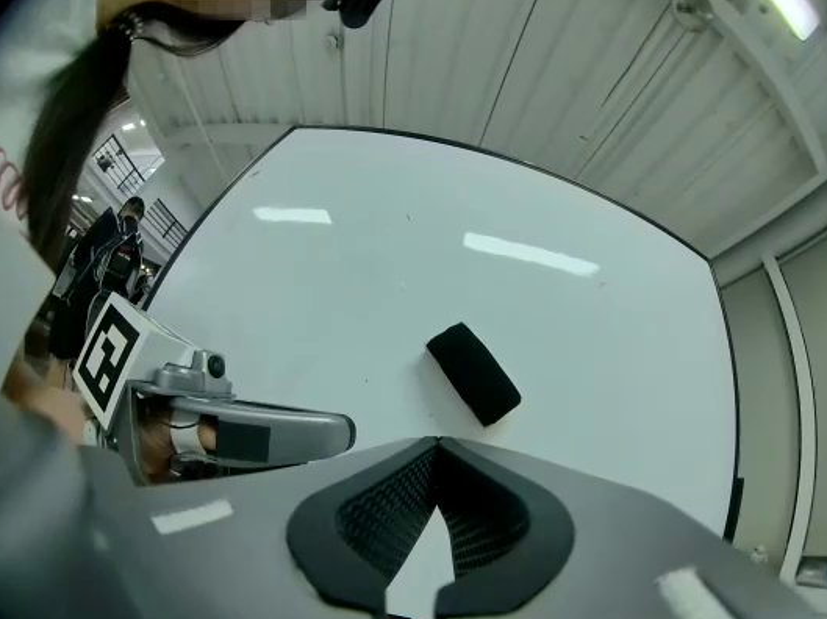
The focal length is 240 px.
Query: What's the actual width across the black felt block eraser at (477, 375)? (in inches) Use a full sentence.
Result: The true width of the black felt block eraser at (477, 375) is 2.0 in.
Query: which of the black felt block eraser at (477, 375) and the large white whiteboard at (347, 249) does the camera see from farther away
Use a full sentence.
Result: From the camera's viewpoint, the farther of the black felt block eraser at (477, 375) and the large white whiteboard at (347, 249) is the large white whiteboard.
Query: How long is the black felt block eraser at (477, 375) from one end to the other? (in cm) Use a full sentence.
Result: Judging from the image, the black felt block eraser at (477, 375) is about 11.0 cm long.
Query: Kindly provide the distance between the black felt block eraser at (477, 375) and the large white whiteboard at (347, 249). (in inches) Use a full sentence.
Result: As the crow flies, the black felt block eraser at (477, 375) to the large white whiteboard at (347, 249) is 9.4 in.
